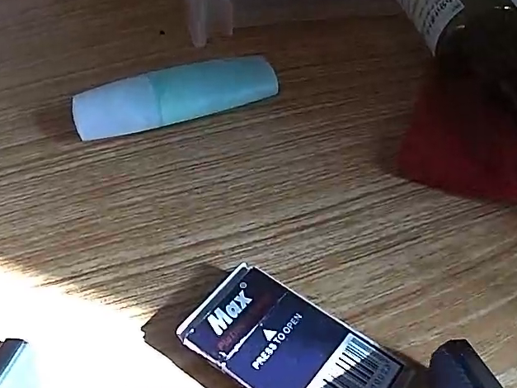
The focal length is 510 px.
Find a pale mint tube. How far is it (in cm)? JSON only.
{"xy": [173, 95], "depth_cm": 16.5}
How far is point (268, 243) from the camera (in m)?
0.14
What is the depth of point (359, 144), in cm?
16.7
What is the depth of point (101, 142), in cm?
16.7
